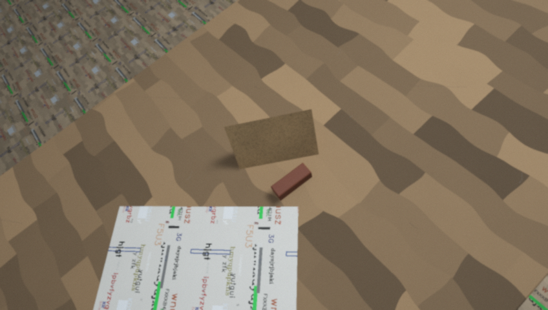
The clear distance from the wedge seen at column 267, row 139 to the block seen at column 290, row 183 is 1.8 centimeters.
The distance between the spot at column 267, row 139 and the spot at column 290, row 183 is 7.5 centimeters.
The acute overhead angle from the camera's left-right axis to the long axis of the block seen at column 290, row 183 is 36°.
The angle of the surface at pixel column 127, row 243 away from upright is 90°.
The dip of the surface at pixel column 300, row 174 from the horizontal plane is 1°.
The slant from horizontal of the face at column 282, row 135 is 66°.
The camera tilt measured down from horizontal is 63°.
